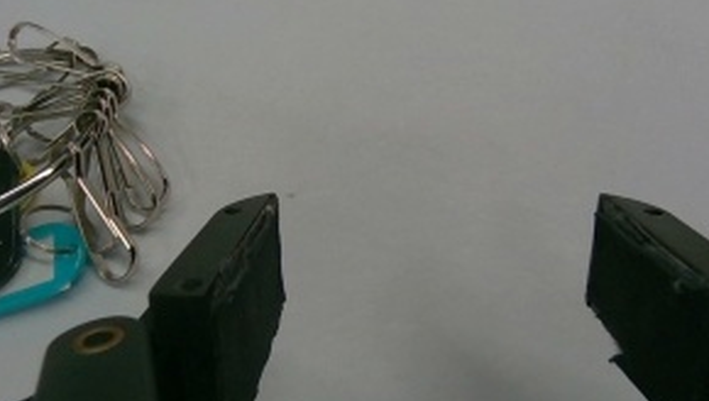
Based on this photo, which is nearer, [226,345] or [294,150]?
[226,345]

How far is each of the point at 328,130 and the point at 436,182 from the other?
1.55 inches

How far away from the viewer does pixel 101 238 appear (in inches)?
5.72

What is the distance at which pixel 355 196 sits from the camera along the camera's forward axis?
0.524 ft

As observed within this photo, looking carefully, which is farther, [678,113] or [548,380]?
[678,113]

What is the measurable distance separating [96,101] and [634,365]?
0.150m

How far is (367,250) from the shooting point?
0.150 meters

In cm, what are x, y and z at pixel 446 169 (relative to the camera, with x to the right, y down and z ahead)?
(2.9, -1.0, 16.5)

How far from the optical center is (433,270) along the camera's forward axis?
0.146m

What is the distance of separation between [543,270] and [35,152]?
15.0 centimetres

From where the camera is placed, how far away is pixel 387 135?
17.3 cm

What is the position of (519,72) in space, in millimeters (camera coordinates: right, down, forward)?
(60, -47, 190)

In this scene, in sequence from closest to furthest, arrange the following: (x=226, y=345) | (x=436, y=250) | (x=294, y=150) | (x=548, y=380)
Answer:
(x=226, y=345)
(x=548, y=380)
(x=436, y=250)
(x=294, y=150)

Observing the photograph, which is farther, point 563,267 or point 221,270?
point 563,267

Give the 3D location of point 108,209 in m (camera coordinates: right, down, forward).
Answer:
(-0.065, 0.002, 0.147)

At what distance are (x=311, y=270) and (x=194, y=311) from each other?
0.267ft

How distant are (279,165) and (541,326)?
90 millimetres

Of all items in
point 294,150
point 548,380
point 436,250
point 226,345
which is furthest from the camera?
point 294,150

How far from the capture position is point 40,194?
0.504ft

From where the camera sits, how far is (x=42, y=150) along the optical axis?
0.523ft

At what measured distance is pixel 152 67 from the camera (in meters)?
0.191

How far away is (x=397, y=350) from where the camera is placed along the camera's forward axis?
133mm

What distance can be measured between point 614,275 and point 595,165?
0.093 meters
